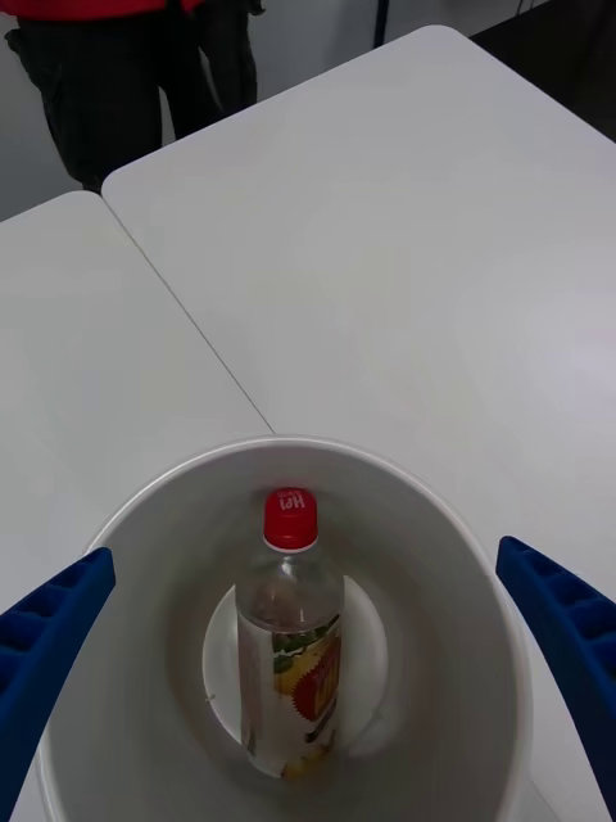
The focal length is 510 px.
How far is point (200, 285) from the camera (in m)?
0.570
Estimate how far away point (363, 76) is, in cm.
71.9
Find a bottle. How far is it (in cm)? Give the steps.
Location: (289, 609)
Endpoints: (239, 633), (340, 633)
Span in pixels = 340 − 239 = 101 px
Real span ≈ 6.0 cm
Depth = focal length × real span / span in pixels = 510 × 6.0 / 101 = 30.3 cm
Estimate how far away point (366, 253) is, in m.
0.586
